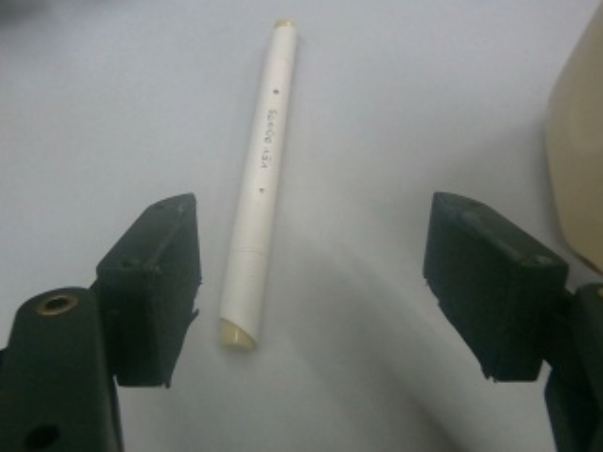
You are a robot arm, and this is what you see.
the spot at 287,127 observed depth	166 millimetres.
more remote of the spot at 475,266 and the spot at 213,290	The spot at 213,290.
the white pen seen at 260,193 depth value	140 millimetres.
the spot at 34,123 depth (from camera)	174 millimetres.
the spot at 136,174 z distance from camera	158 millimetres.
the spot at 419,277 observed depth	131 millimetres.
